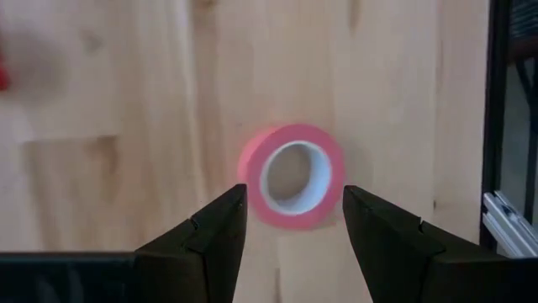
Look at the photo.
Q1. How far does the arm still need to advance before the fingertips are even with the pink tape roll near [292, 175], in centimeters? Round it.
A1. 7 centimeters

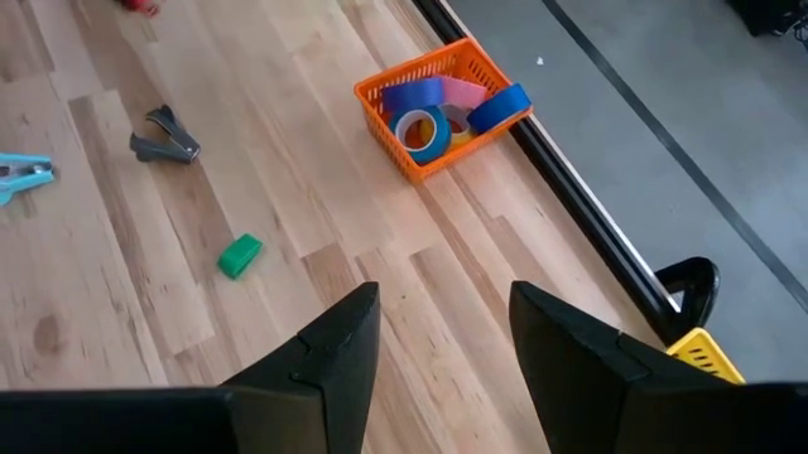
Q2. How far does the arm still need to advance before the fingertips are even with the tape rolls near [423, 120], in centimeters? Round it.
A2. 31 centimeters

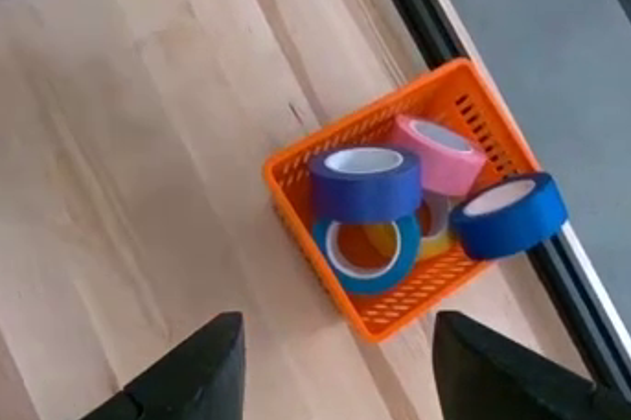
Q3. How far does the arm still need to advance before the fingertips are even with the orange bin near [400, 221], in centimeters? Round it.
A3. 21 centimeters

